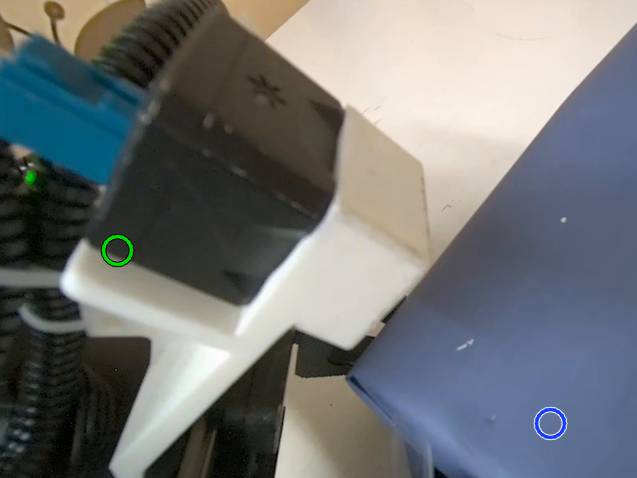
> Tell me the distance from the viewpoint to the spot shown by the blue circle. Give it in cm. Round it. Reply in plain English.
The spot shown by the blue circle lies at roughly 8 cm from the camera.
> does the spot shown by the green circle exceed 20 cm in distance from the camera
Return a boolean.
False
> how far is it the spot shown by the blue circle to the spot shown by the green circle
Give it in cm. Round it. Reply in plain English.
The distance of the spot shown by the blue circle from the spot shown by the green circle is about 9 cm.
